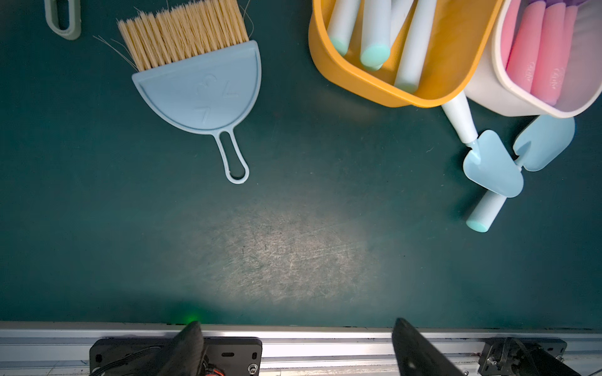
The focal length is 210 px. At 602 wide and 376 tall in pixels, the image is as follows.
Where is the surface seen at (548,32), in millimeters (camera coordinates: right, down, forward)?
(293, -183, 246)

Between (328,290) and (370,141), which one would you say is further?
(328,290)

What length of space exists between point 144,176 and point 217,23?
163mm

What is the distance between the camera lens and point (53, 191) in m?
0.213

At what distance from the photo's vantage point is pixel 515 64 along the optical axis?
8.81 inches

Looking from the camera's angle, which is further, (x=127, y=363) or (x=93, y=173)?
(x=127, y=363)

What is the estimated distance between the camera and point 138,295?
0.253 meters

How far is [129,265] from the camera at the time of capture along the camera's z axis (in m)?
0.243

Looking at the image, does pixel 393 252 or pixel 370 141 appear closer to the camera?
pixel 370 141

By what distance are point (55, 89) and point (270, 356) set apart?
14.82 inches

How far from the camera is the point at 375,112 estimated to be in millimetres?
255

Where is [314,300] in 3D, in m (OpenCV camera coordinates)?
(0.023, 0.136, 0.299)

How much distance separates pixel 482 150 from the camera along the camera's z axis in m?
0.287

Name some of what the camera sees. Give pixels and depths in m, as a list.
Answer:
- dustpan [201,94]: 0.211 m

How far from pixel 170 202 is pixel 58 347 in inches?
8.39

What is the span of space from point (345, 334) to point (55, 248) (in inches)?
14.73

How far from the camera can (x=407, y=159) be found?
277 millimetres

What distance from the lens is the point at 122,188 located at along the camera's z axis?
22.4 cm
